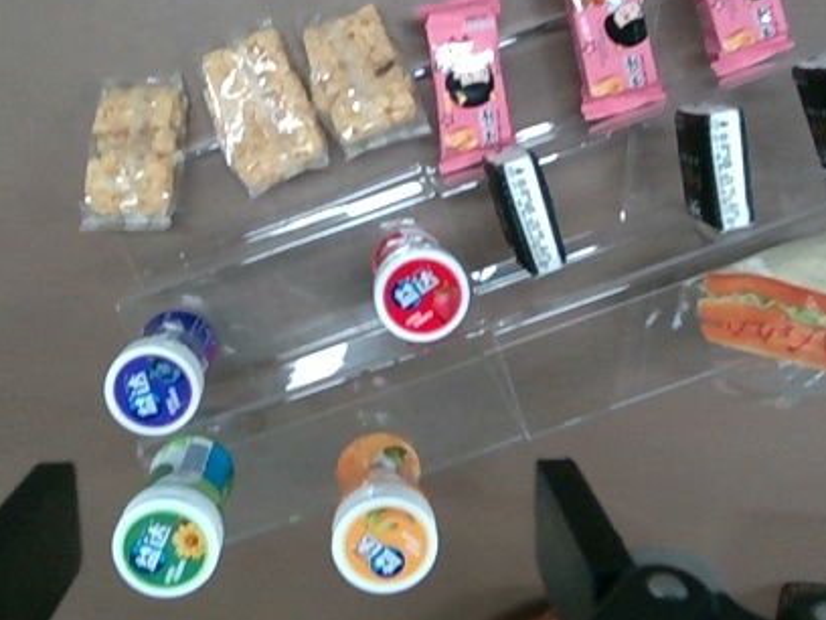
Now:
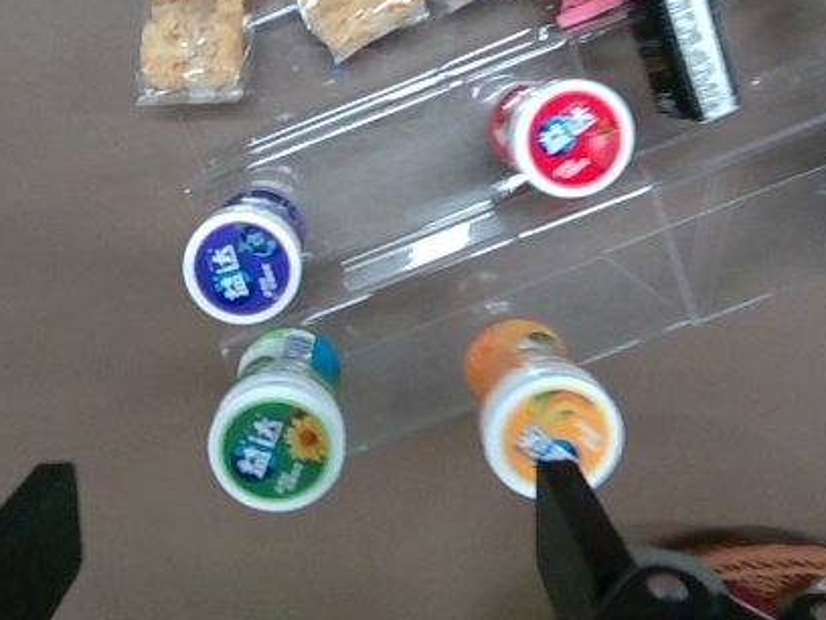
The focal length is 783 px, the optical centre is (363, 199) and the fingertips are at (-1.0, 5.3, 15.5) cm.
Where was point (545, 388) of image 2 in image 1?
[378, 505]
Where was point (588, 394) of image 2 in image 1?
[411, 511]
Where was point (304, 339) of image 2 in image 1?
[203, 447]
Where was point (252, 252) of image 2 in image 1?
[160, 378]
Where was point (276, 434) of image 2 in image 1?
[165, 537]
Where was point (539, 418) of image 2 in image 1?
[372, 529]
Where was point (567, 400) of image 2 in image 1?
[395, 515]
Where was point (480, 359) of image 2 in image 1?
[345, 468]
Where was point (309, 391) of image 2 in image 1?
[195, 503]
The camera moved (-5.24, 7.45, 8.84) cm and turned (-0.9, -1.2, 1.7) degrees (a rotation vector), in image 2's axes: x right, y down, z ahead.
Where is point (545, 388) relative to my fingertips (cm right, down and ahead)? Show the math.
Same point in image 1: (378, 505)
Lens distortion: small
With the camera's turn undone = (378, 505) rotated by (0.9, 1.2, -1.7) degrees = (403, 490)
Parallax in x = 403 - 545 = -142 px
Pixels from centre = 403 - 363 = 40 px
Depth = (focal length * move right - pixels from centre * move ahead) / parallax = (783 * (-5.24) - 40 * 8.84) / (-142) = (-4102.92 - 353.6) / (-142) = -4456.52 / (-142) = 31.4 cm
Right of the camera = (x - centre x) * depth / focal length = (545 - 363) * 31.4 / 783 = 7.3 cm
Down from the camera = (y - centre y) * depth / focal length = (388 - 199) * 31.4 / 783 = 7.6 cm
Offset = (right, down, depth) - fingertips = (7.3, 7.6, 31.4) - (-1.0, 5.3, 15.5) = (8.3, 2.3, 15.9) cm
Between the fingers? no
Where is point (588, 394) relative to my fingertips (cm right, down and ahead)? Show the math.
Same point in image 1: (411, 511)
Lens distortion: small
With the camera's turn undone = (411, 511) rotated by (0.9, 1.2, -1.7) degrees = (436, 496)
Parallax in x = 436 - 588 = -152 px
Pixels from centre = 436 - 363 = 73 px
Depth = (focal length * move right - pixels from centre * move ahead) / parallax = (783 * (-5.24) - 73 * 8.84) / (-152) = (-4102.92 - 645.32) / (-152) = -4748.24 / (-152) = 31.2 cm
Right of the camera = (x - centre x) * depth / focal length = (588 - 363) * 31.2 / 783 = 9.0 cm
Down from the camera = (y - centre y) * depth / focal length = (394 - 199) * 31.2 / 783 = 7.8 cm
Offset = (right, down, depth) - fingertips = (9.0, 7.8, 31.2) - (-1.0, 5.3, 15.5) = (10.0, 2.5, 15.7) cm
Between the fingers? no
